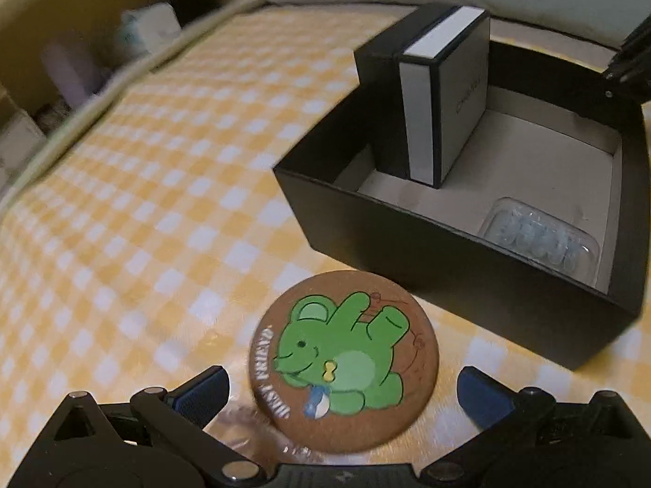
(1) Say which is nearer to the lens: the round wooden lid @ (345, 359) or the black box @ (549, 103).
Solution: It's the round wooden lid.
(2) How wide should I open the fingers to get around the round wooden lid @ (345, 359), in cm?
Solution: About 9.1 cm.
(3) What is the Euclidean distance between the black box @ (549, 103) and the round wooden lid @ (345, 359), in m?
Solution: They're about 0.233 m apart.
